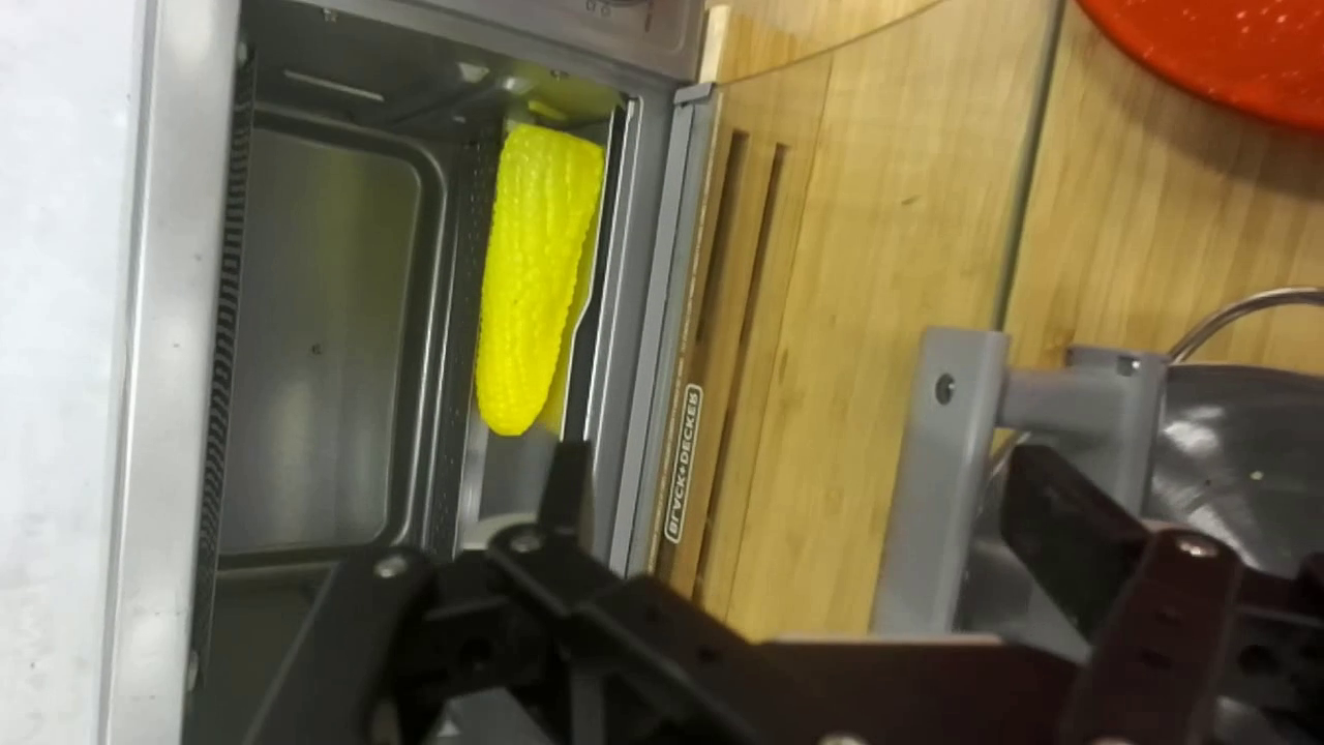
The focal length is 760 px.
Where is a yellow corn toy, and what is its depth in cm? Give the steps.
Position in the image: (541, 275)
Edges: (516, 436), (558, 130)
Span in pixels = √((558 - 516)² + (436 - 130)²) = 309 px
Real span ≈ 15.8 cm
Depth = focal length · real span / span in pixels = 760 · 15.8 / 309 = 38.9 cm
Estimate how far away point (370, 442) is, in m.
0.521
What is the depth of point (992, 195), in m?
0.265
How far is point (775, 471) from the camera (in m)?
0.340
